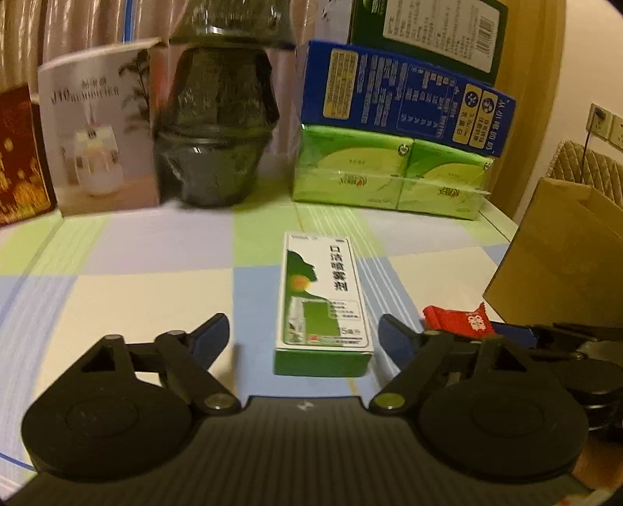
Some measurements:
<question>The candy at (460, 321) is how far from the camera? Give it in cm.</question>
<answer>Somewhere near 18.1 cm.</answer>
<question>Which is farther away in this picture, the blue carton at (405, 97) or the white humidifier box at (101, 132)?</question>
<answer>The blue carton is further.</answer>
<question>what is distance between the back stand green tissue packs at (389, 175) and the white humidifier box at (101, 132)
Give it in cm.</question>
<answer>31.6 cm</answer>
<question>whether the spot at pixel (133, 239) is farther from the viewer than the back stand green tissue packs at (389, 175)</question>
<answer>no</answer>
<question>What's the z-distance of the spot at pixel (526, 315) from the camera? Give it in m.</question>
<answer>It's roughly 0.191 m from the lens.</answer>
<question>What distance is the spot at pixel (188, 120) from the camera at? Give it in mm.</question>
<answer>It's 237 mm away.</answer>
